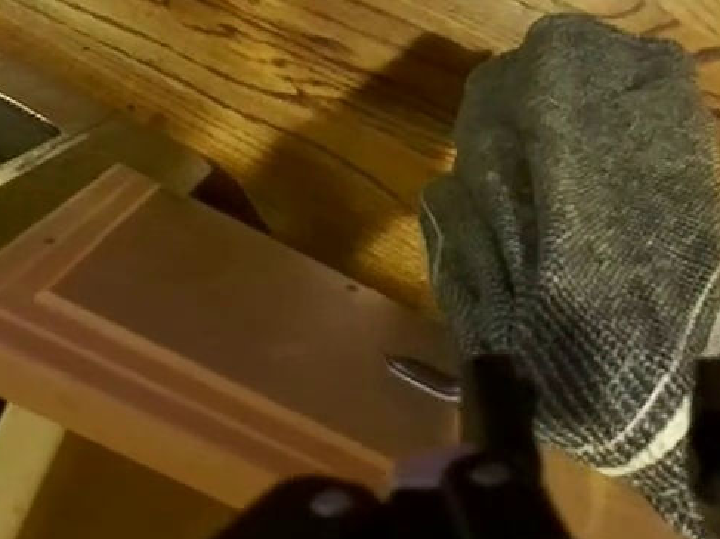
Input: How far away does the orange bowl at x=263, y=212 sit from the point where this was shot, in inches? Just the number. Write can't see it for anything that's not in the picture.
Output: can't see it
Input: I want to know how far the surface at x=558, y=213 is from the surface at x=368, y=185. I need it in inches. Just the number.
Output: 29.4
Input: Find the towel. Give the pixel, then the depth in inches. Write can't see it for anything that's not in the picture.
Output: x=589, y=194, 13.8 inches
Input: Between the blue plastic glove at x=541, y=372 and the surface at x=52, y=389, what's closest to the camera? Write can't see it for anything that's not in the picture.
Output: can't see it
